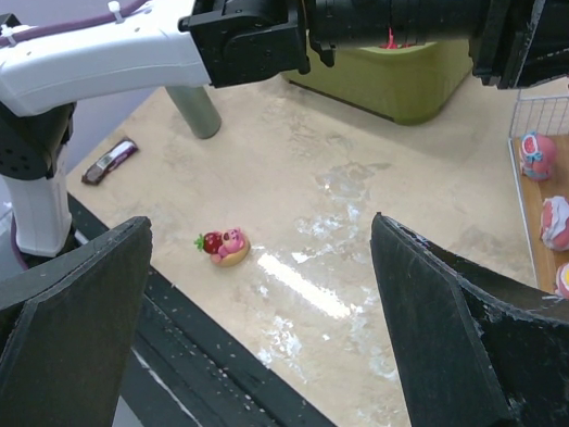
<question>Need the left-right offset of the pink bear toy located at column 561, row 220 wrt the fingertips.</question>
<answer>right 13 in</answer>
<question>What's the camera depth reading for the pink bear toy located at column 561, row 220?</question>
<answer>~18 in</answer>
